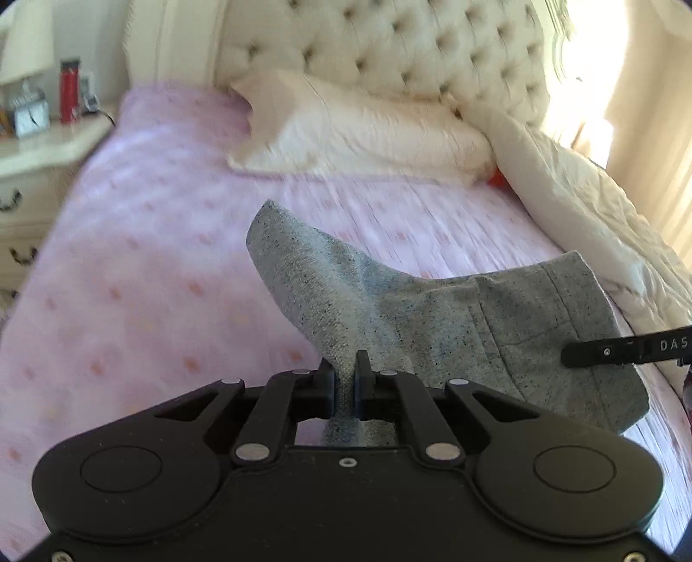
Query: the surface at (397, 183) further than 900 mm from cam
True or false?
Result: False
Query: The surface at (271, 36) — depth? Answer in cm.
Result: It's roughly 65.5 cm from the lens.
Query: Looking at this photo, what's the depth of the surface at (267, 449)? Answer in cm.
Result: It's 6.0 cm away.
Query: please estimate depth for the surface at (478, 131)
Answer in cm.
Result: Its depth is about 72.2 cm.
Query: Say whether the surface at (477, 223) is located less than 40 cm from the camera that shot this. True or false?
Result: False
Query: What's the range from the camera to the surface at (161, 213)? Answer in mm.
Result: About 341 mm from the camera.
